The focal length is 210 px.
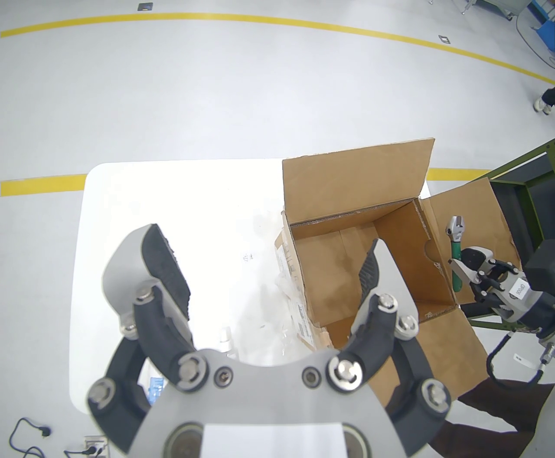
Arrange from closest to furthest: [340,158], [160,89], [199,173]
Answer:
[340,158] < [199,173] < [160,89]

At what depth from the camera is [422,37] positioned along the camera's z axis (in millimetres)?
1851

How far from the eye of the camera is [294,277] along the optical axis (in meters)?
0.39

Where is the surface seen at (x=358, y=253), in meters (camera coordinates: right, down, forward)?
(0.239, 0.060, 0.555)

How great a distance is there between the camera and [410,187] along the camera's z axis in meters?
0.41

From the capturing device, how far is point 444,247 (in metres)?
0.41

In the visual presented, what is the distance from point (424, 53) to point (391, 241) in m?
2.40

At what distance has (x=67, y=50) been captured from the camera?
1374 millimetres

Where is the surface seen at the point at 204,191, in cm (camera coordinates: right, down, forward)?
(-17.3, -10.5, 55.3)

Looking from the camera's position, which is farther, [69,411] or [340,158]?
[69,411]

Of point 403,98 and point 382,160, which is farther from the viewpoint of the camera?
point 403,98

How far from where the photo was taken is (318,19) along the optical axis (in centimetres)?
171.2

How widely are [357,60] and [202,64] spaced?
124.8cm

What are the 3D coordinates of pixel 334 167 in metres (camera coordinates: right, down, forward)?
(0.109, -0.107, 0.345)

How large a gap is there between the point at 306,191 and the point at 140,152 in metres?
1.33

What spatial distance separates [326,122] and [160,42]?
1398 millimetres

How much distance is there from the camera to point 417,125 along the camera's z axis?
154.4 cm

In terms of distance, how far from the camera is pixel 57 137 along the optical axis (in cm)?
123.0

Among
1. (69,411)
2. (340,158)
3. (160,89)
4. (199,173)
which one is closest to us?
(340,158)

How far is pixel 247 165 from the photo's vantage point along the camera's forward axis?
58.6cm

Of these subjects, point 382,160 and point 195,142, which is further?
point 195,142

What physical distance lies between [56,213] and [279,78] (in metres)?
1.69

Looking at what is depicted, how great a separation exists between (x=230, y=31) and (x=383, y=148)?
1965 millimetres
